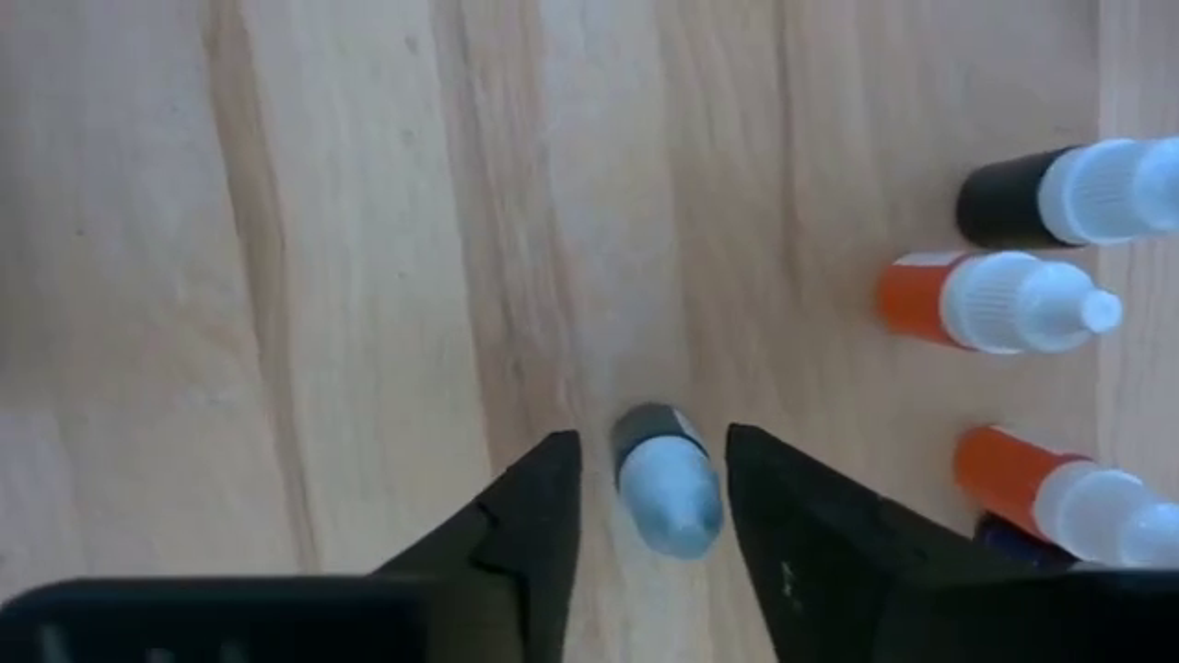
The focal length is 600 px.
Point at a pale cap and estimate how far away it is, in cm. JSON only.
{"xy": [665, 488], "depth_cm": 9.3}
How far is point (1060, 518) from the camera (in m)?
0.11
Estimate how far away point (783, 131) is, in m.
0.12
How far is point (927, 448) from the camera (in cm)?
13.2
